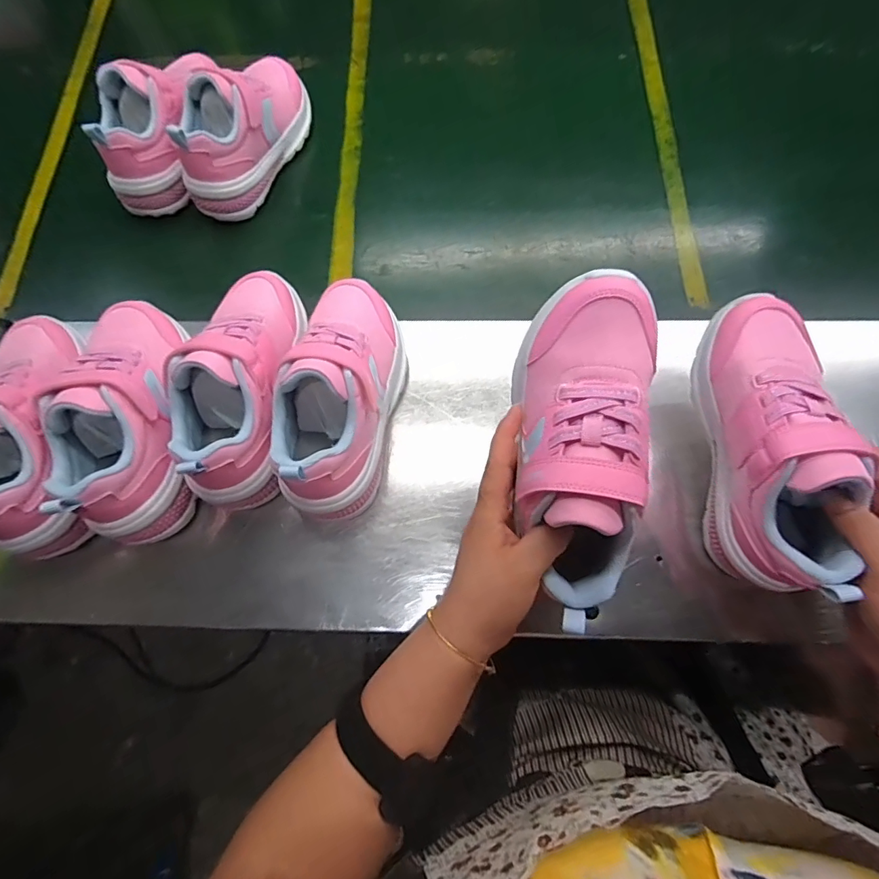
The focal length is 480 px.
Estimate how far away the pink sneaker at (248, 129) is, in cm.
49.3
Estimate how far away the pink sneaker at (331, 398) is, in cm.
36.8
